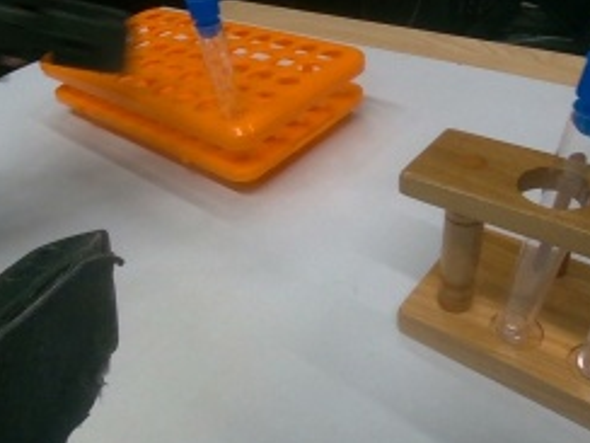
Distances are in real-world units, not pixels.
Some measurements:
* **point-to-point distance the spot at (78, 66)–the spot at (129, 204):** 10.3 cm
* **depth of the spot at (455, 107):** 37.1 cm
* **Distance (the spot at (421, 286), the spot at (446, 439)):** 6.4 cm
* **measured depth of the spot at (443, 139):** 18.8 cm
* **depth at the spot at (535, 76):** 43.2 cm
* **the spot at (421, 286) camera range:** 22.8 cm
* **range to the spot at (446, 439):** 19.0 cm
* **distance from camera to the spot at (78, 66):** 25.1 cm
